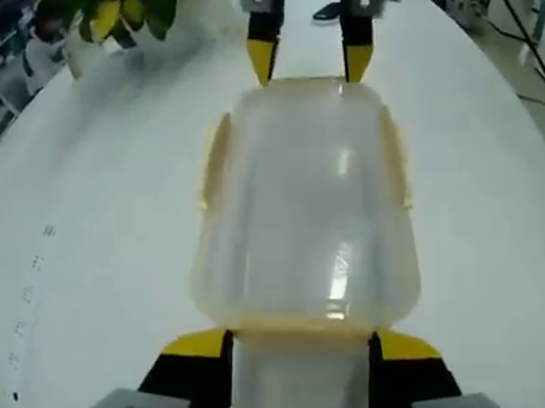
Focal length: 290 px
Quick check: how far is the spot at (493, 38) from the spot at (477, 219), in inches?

approx 134 in

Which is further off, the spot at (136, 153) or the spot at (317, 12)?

I think the spot at (317, 12).

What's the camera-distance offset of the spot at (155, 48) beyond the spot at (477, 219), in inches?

By about 10 in.

